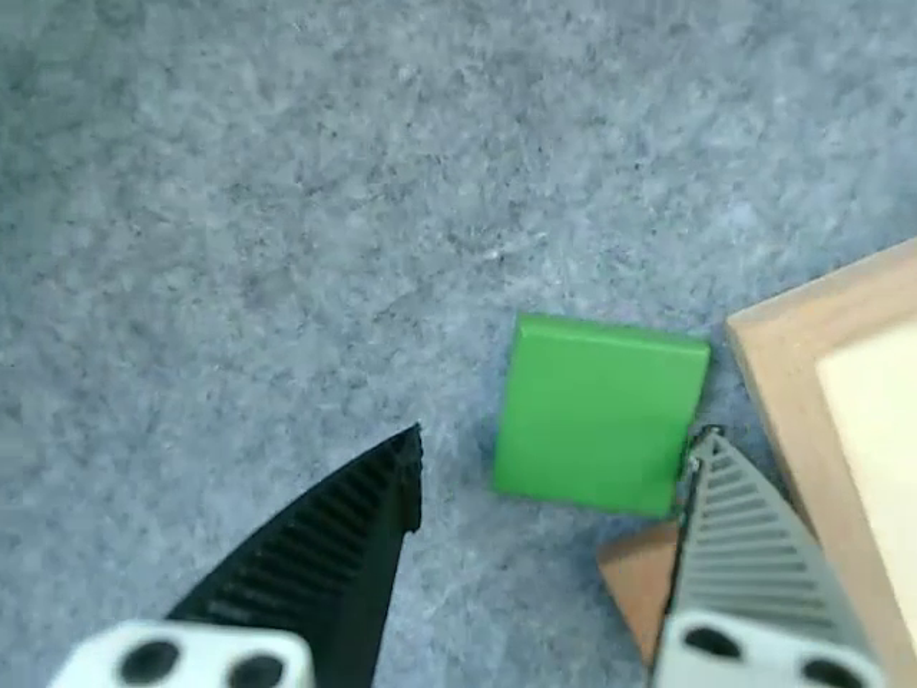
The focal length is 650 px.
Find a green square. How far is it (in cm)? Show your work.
Pixel: (598, 414)
Edge pixels: (505, 400), (687, 430)
Size in pixels = sqrt((687 - 505)^2 + (430 - 400)^2) = 184 px
Actual size ≈ 3.4 cm
Depth = focal length * actual size / size in pixels = 650 * 3.4 / 184 = 12.0 cm
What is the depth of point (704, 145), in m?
0.12
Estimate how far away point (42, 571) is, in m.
0.16
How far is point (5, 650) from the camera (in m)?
0.17
